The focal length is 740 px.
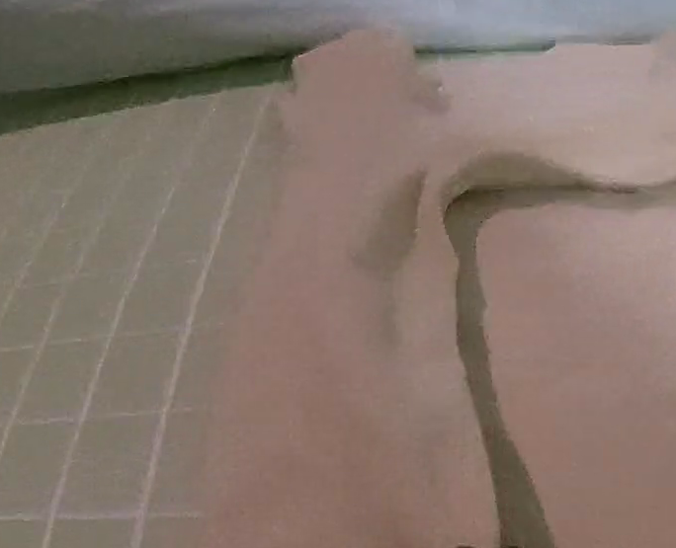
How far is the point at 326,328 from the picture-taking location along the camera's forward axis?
27.6 centimetres

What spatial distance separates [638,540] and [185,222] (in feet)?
0.882

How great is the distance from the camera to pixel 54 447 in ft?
0.897

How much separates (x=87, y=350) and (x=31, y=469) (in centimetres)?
6.4

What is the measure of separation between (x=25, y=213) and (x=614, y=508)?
0.376 m

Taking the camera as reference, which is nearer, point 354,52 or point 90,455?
point 90,455

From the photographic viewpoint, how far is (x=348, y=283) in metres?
0.289

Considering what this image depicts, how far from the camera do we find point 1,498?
260 mm

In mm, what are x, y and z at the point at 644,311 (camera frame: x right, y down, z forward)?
(114, 12, 259)

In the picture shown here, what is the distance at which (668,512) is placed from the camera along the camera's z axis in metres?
0.196

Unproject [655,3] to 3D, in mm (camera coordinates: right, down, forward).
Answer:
(204, -192, 444)

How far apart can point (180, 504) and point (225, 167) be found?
219 mm

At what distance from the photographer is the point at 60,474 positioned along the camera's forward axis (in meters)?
0.262

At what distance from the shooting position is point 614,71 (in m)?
0.423

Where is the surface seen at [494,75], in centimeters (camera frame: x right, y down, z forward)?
(9.3, -12.7, 44.4)

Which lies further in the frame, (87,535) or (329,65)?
(329,65)

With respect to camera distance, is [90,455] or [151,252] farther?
[151,252]

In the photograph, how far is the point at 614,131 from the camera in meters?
0.348

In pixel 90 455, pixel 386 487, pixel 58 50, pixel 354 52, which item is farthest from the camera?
pixel 58 50

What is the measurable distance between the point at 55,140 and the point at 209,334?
0.912 feet

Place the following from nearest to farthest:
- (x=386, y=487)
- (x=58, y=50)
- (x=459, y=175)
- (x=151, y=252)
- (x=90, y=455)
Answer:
(x=386, y=487) < (x=90, y=455) < (x=459, y=175) < (x=151, y=252) < (x=58, y=50)

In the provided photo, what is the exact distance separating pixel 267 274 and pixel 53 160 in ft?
0.799

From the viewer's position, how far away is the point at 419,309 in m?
0.272
